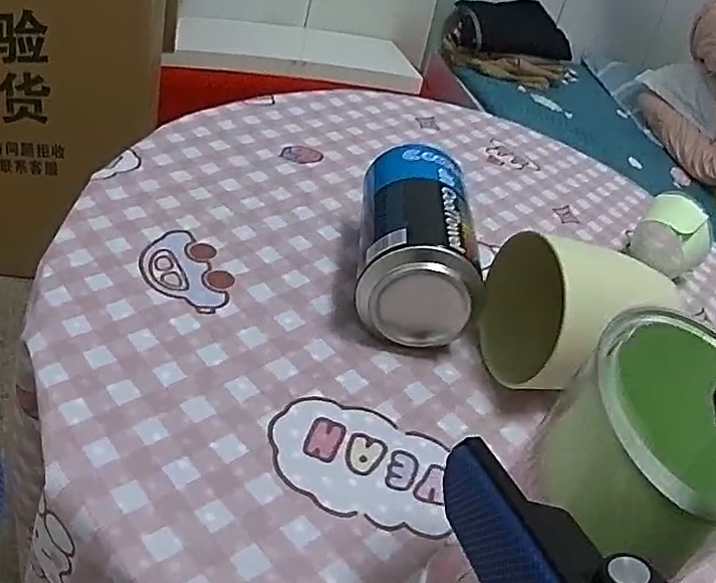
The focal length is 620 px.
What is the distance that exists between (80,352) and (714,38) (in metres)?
1.805

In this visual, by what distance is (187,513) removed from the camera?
22.6cm

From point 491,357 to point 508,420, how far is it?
38 mm

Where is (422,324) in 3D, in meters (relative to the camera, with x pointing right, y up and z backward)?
(0.032, -0.016, -0.311)

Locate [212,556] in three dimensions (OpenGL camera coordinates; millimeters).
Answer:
(-51, -101, -215)

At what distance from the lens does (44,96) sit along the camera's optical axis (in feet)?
3.223

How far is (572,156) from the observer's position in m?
0.597

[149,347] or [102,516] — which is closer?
[102,516]

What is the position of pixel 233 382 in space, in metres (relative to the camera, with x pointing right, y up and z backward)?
(-0.057, -0.042, -0.283)

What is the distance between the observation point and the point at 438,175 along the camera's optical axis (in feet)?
1.137

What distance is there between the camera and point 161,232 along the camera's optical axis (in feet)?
1.158

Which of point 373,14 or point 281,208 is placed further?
point 373,14

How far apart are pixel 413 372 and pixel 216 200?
172 millimetres

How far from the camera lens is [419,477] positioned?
0.269 metres

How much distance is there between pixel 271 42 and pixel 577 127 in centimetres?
82.5

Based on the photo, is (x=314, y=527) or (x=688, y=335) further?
(x=314, y=527)

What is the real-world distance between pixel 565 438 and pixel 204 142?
367mm

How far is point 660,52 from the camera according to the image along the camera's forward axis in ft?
6.328

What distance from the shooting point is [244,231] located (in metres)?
0.372

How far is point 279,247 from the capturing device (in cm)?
36.9

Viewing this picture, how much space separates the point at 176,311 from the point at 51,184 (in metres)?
0.967

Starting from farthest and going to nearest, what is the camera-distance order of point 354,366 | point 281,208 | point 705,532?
point 281,208, point 354,366, point 705,532

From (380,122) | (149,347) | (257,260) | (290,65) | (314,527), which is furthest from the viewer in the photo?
(290,65)
